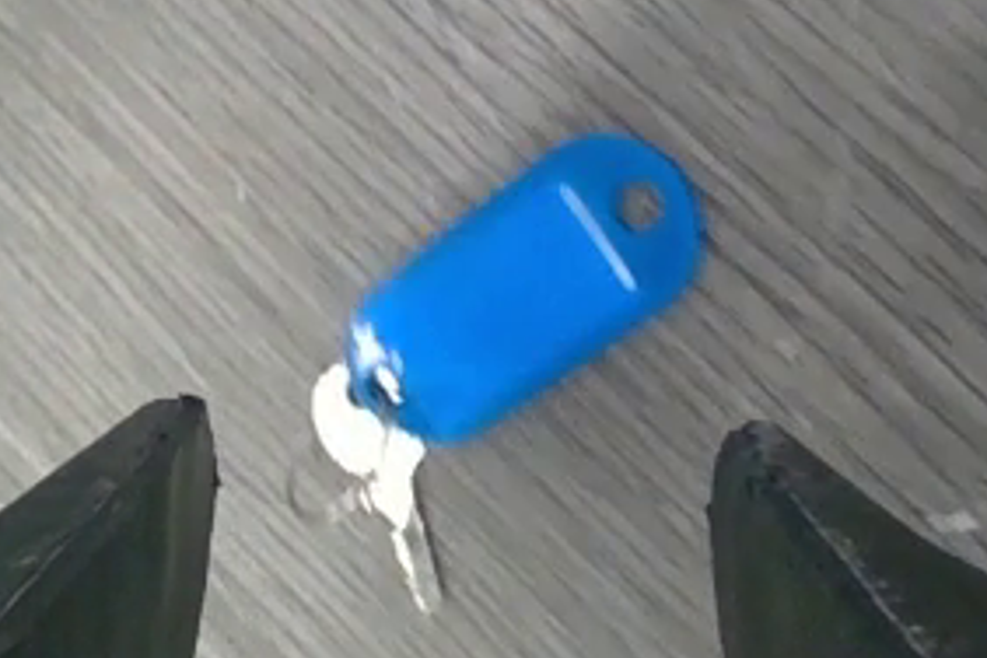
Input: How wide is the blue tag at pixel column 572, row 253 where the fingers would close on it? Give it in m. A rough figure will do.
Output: 0.02 meters
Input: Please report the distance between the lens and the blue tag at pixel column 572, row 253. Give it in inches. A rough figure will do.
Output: 7 inches
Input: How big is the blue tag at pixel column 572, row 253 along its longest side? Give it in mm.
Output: 47 millimeters
